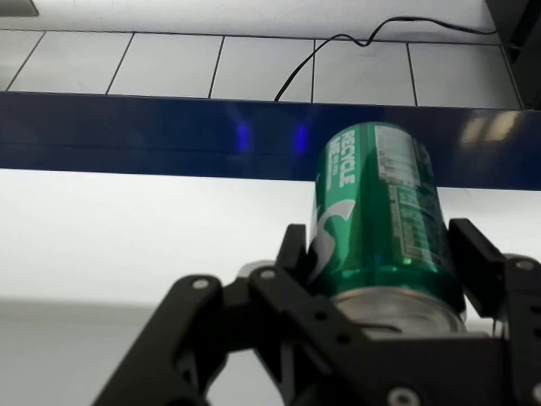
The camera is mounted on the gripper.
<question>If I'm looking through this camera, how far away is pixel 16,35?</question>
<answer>Around 37.8 inches</answer>
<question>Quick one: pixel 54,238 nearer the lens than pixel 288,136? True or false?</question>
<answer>False</answer>
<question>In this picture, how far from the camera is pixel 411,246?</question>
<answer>Around 5.4 inches</answer>
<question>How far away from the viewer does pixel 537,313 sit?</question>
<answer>Around 3.6 inches</answer>
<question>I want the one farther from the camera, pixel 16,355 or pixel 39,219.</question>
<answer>Pixel 16,355</answer>
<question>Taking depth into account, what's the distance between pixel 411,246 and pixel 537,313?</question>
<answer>Around 1.9 inches</answer>
